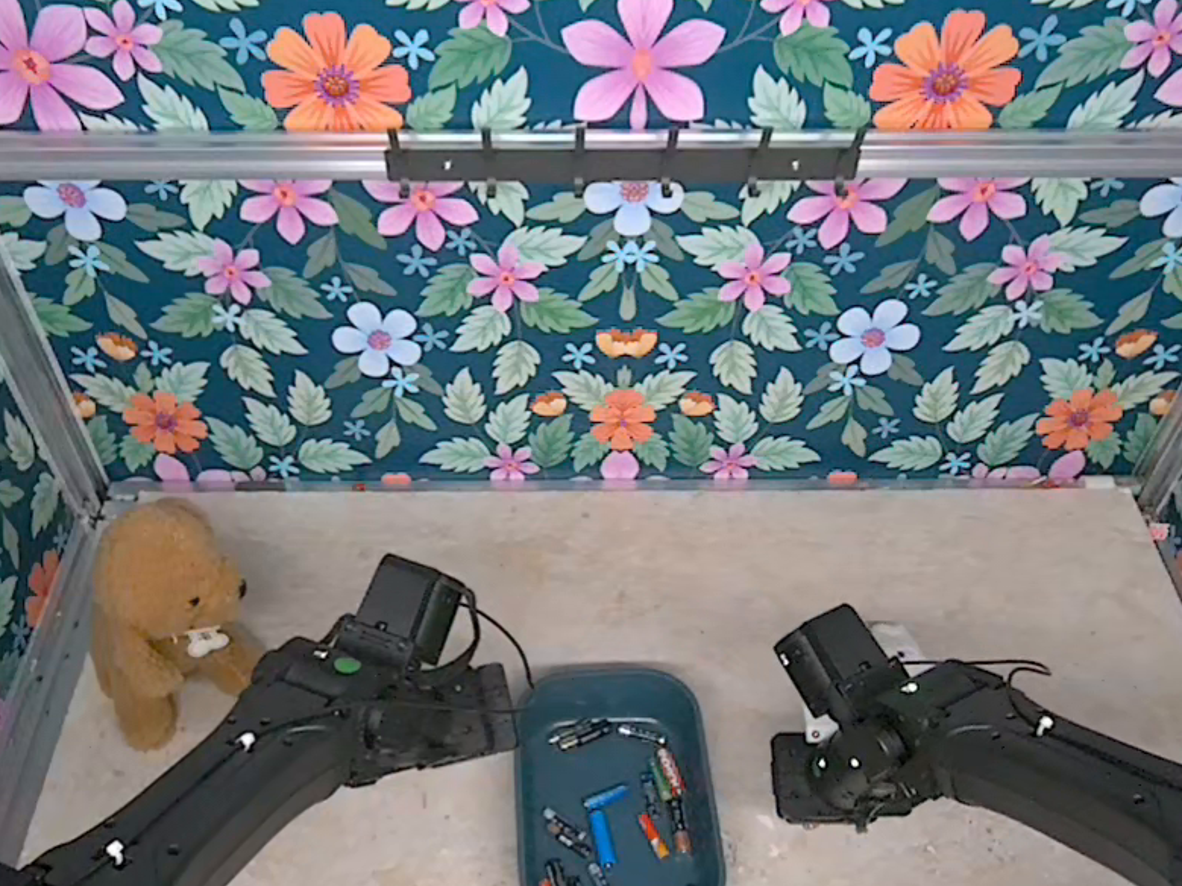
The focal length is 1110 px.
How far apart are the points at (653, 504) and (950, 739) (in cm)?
62.7
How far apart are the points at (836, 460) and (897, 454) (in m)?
0.069
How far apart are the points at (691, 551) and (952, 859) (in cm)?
40.8
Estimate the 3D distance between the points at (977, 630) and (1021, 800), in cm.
55.3
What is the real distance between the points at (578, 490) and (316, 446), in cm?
29.6
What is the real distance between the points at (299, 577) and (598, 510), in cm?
32.8
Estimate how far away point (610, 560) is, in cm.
117.0
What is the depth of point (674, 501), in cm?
122.8
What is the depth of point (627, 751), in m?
1.011
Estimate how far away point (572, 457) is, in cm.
123.8
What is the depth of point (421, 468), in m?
1.247
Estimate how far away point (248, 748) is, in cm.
56.5
